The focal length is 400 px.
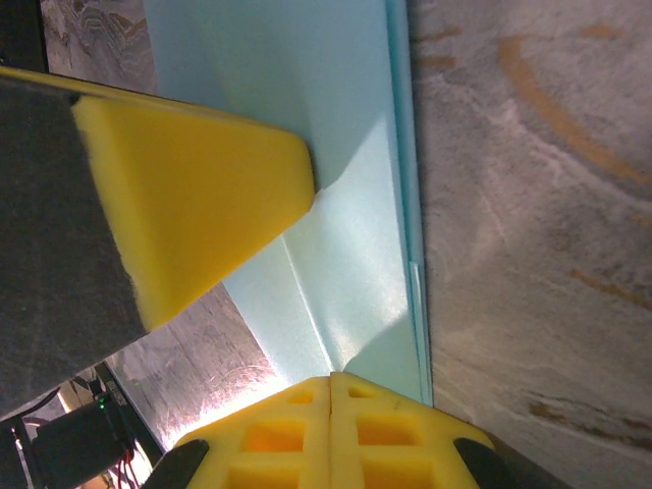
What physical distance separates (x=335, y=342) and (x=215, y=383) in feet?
0.303

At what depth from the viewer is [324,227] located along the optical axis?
8.2 centimetres

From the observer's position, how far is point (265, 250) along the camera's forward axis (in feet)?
0.337

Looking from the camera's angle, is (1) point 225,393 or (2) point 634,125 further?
(1) point 225,393

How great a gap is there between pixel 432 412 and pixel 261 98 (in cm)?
7.2

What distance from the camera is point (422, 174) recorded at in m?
0.062

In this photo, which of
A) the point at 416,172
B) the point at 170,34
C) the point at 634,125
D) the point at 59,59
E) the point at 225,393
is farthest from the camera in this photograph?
the point at 59,59

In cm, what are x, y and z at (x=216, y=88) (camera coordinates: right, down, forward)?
(-2.8, -3.9, 9.9)

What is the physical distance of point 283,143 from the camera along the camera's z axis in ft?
0.237

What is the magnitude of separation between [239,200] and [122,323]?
26mm

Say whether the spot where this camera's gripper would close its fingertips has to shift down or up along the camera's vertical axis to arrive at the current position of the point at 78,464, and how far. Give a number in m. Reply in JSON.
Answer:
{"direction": "down", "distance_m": 0.149}

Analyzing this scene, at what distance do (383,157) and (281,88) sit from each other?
2.9 cm

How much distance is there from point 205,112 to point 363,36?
3.0cm

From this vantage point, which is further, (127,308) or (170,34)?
(170,34)

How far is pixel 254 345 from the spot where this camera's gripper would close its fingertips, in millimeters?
40

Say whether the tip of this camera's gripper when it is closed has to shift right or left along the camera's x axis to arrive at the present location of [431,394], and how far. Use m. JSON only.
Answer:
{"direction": "right", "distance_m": 0.018}

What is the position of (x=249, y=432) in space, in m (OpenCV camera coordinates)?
(-0.014, 0.033, 0.069)

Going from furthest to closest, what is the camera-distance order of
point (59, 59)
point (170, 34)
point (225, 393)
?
point (59, 59) → point (225, 393) → point (170, 34)

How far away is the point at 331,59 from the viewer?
0.225 ft

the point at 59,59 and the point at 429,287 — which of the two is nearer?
the point at 429,287

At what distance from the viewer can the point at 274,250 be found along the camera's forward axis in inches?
3.91

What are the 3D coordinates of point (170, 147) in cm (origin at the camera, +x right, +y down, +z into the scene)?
(-2.3, -1.4, 5.8)

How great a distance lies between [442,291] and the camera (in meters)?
0.065

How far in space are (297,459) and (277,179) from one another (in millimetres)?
46

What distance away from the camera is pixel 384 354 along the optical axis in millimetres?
80

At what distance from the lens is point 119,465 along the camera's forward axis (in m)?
0.356

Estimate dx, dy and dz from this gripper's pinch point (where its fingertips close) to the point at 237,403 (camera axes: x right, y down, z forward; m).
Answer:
(-0.035, 0.025, 0.056)
